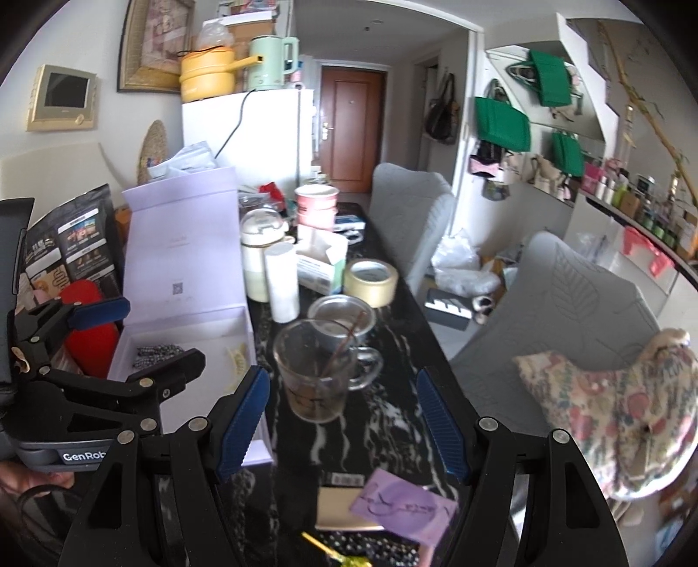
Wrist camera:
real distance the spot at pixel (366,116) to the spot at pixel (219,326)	377.1 cm
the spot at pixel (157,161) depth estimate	53.8 cm
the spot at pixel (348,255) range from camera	66.6 cm
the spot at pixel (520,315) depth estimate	43.0 cm
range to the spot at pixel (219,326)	39.4 cm
